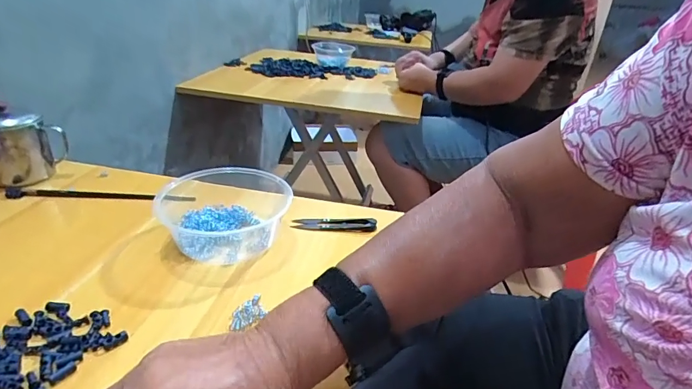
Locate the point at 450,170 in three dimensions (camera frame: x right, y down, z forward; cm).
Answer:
(25.6, -5.9, 104.1)

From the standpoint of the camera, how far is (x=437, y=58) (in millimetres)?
1212

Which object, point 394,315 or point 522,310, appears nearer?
point 394,315

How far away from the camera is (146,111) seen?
95.9cm

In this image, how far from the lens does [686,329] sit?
7.48 inches

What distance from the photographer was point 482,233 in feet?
0.972

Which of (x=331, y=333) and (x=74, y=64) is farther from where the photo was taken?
(x=74, y=64)

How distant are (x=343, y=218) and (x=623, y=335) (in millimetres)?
347

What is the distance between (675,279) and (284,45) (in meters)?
1.874

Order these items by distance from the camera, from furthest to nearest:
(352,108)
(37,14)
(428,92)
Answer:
1. (428,92)
2. (352,108)
3. (37,14)

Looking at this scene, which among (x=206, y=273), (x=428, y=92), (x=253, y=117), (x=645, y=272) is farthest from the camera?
(x=253, y=117)

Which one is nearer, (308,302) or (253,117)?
(308,302)

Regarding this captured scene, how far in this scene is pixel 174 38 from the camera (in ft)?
3.452

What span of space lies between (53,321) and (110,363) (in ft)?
0.240

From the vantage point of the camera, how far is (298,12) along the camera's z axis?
1.835 meters

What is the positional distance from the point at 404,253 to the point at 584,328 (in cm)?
23.2

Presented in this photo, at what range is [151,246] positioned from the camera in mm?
461

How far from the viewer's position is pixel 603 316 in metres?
0.241

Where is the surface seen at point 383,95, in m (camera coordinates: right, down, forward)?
(0.098, -0.259, 1.105)

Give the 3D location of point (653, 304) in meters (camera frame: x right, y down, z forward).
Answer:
(0.150, 0.054, 0.208)

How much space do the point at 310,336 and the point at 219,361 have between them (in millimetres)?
56

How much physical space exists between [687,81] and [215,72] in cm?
104.6

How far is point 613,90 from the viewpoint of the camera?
24.3 cm
